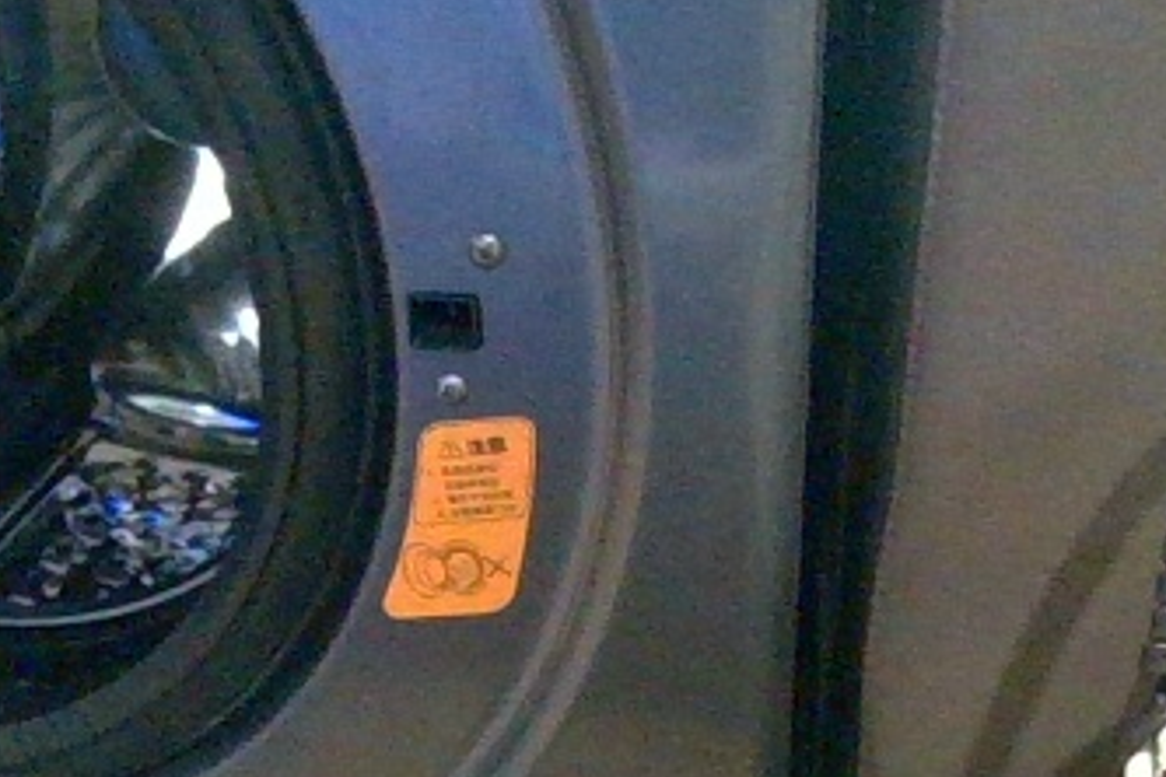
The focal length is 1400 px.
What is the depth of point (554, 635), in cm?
39.0
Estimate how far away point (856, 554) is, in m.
0.394
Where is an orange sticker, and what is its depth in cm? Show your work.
Position in the image: (467, 498)
Edge pixels: (409, 508), (526, 530)
Span in the image = √((526 − 409)² + (530 − 508)²) = 119 px
True span ≈ 3.2 cm
Distance = focal length × true span / span in the image = 1400 × 3.2 / 119 = 37.6 cm
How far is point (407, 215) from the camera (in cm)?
33.1
